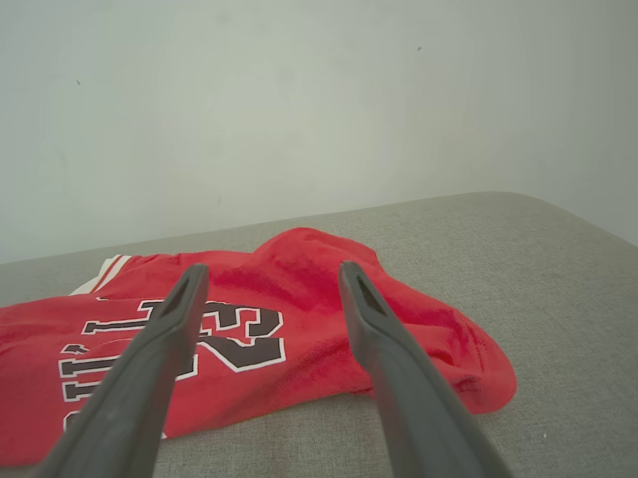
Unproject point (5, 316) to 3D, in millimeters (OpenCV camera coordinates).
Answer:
(-254, 62, 228)

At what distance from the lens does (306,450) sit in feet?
0.580

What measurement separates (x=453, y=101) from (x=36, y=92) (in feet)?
2.359

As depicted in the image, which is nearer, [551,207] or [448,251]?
[448,251]

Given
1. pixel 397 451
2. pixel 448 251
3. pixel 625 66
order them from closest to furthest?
pixel 397 451 → pixel 448 251 → pixel 625 66

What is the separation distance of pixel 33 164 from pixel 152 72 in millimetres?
297

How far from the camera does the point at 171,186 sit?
60.4 cm

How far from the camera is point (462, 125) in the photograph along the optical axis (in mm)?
607

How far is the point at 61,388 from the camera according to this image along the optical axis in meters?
0.192

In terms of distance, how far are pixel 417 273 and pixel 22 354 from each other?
32.6 cm

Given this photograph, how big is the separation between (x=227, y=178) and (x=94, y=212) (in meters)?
0.282

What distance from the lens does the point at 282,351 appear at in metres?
0.197

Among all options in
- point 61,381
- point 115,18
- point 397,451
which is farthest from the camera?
point 115,18

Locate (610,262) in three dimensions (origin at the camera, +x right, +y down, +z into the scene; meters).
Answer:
(0.264, 0.022, 0.310)

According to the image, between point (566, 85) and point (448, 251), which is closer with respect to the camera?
point (448, 251)

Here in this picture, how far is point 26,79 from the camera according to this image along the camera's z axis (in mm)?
512

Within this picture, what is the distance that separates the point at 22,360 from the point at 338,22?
0.590 m

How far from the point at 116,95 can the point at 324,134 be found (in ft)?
1.199

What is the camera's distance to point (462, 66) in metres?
0.571

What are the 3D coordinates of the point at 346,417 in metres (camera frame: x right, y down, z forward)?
(0.017, 0.109, 0.192)

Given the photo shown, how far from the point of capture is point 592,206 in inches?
26.88

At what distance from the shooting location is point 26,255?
625 mm

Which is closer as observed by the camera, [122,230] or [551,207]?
[551,207]
